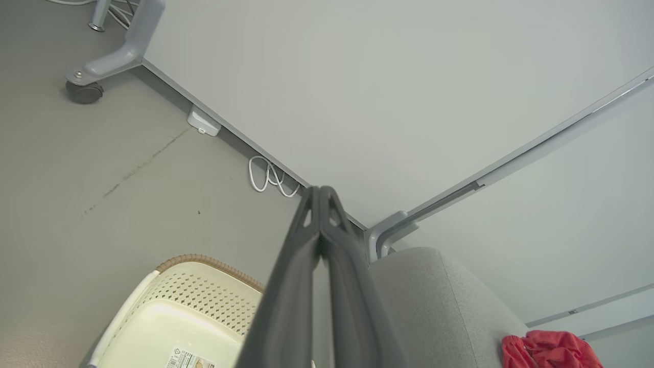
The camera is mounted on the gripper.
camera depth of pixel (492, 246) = 99 cm
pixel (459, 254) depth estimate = 104 cm
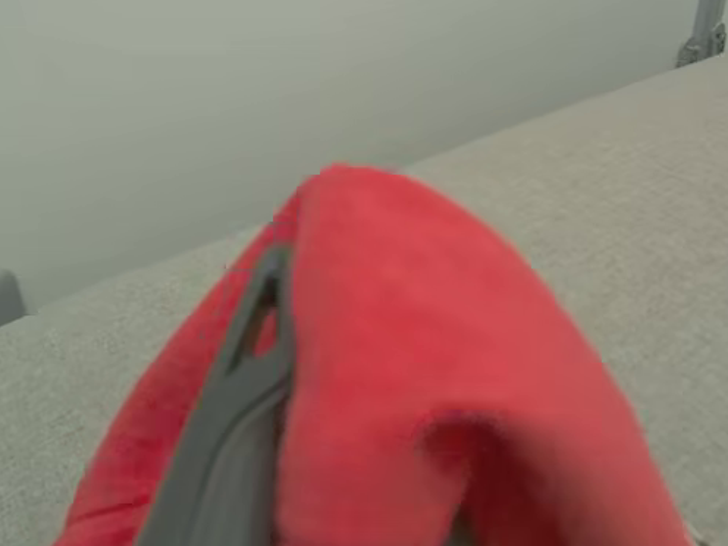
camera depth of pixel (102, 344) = 32 cm
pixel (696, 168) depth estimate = 42 cm
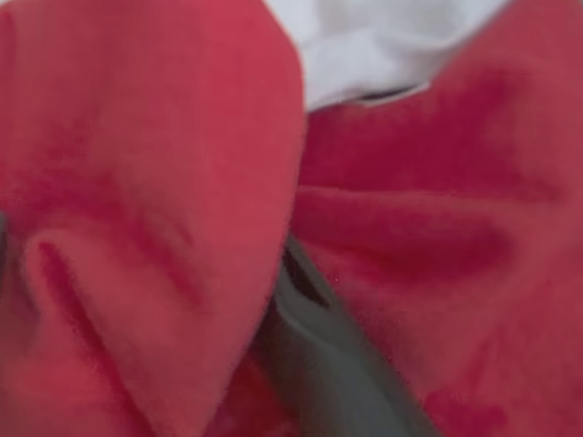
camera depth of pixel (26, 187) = 9 cm
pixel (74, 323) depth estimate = 9 cm
